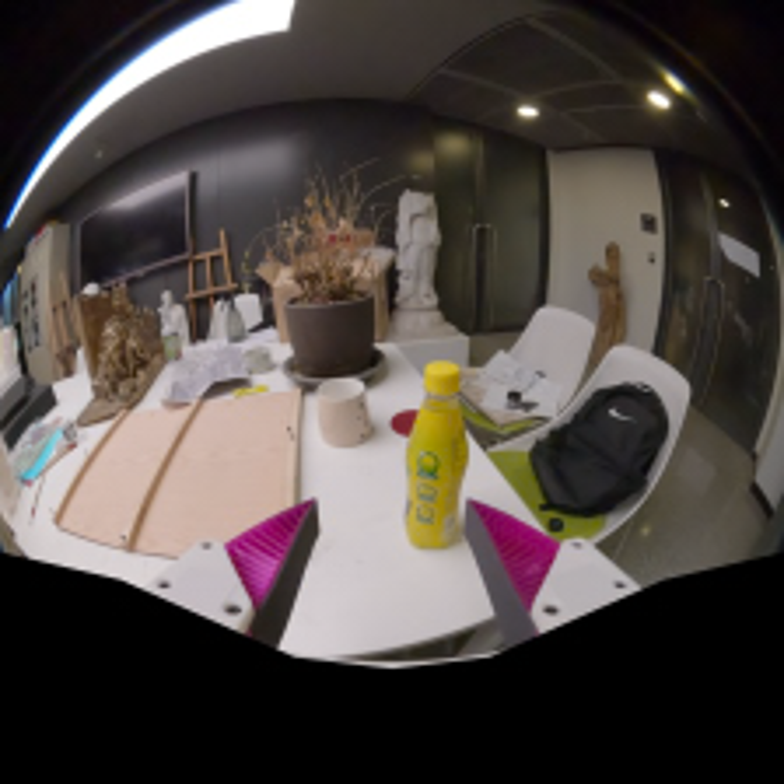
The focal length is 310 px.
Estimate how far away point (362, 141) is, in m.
2.161
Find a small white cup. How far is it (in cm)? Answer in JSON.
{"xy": [344, 414], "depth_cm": 50.2}
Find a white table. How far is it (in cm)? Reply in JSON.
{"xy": [369, 579], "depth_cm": 30.2}
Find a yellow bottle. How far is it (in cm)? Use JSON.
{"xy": [435, 460], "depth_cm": 27.5}
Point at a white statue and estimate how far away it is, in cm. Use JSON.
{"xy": [418, 257], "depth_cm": 232.6}
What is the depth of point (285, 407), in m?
0.646
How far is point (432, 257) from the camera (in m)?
2.376
